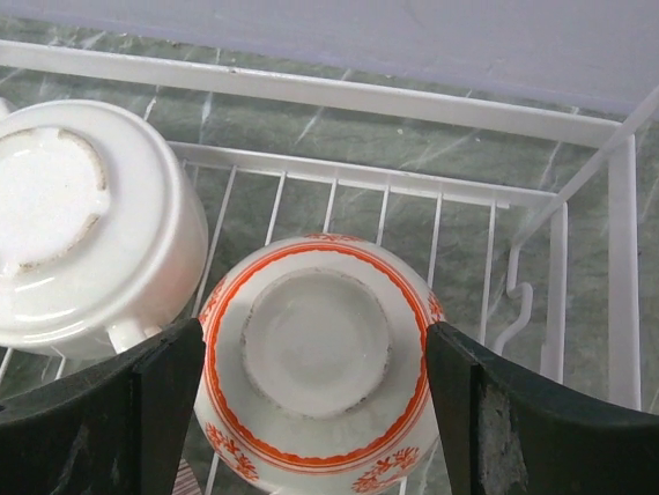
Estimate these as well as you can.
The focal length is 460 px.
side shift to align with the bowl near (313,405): left 2 mm
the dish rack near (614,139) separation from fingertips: 124 mm
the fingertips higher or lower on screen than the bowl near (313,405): higher
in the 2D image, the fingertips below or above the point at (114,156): below
